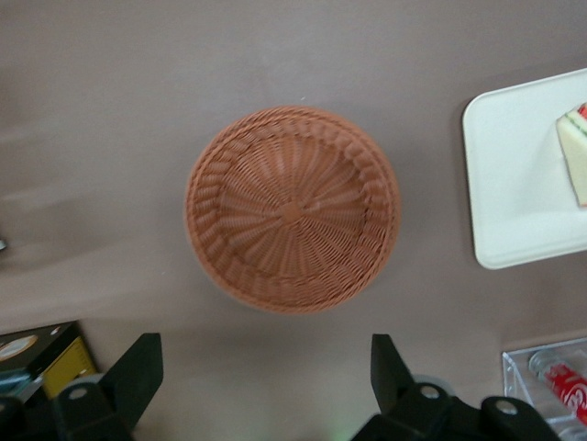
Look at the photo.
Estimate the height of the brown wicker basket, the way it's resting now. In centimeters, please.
5.8cm.
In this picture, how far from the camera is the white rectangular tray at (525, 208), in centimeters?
53.4cm.
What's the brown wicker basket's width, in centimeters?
28.6cm.
